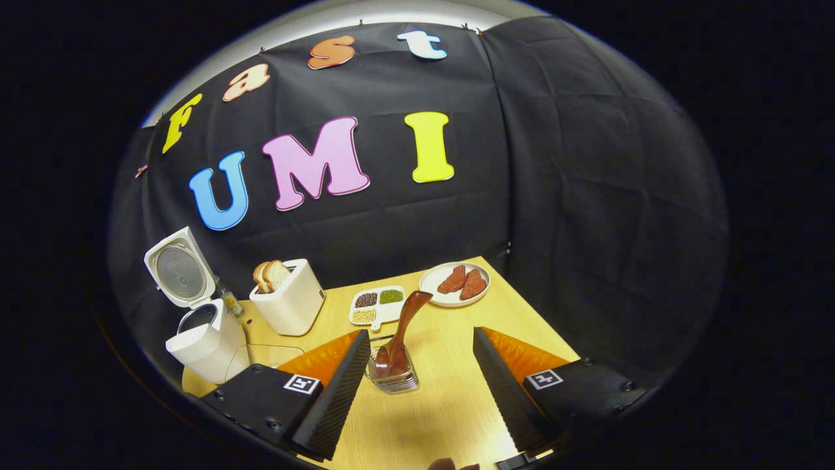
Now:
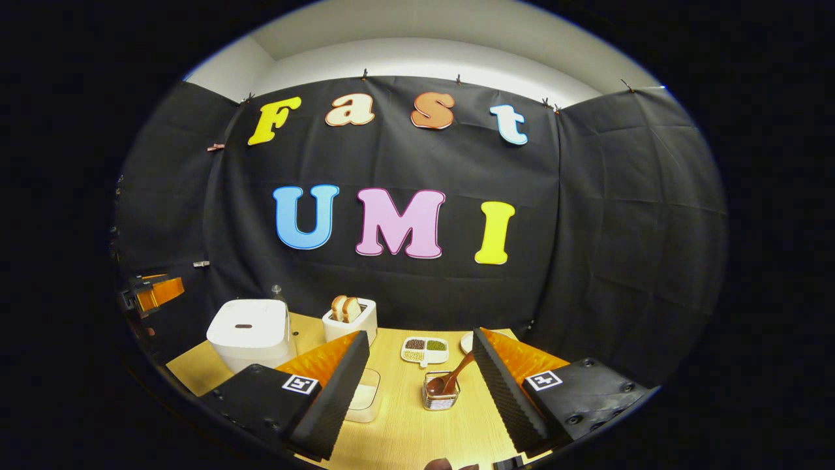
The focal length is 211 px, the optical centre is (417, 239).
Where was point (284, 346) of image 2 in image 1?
[217, 336]
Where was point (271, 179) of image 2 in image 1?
[185, 173]
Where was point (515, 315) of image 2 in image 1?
[485, 239]
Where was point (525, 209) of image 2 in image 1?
[461, 115]
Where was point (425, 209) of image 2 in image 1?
[337, 139]
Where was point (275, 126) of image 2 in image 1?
[181, 126]
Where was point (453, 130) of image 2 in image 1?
[356, 61]
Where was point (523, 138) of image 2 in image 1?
[441, 53]
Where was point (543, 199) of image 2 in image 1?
[480, 104]
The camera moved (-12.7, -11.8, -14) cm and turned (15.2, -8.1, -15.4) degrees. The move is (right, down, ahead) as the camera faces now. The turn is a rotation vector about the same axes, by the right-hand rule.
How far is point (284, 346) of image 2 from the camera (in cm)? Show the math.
Same point in image 1: (217, 336)
Lens distortion: too large to triangulate
Depth by eye: about 37.4 cm
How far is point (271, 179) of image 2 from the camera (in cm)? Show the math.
Same point in image 1: (185, 173)
Lens distortion: too large to triangulate
Depth by eye: about 80.1 cm
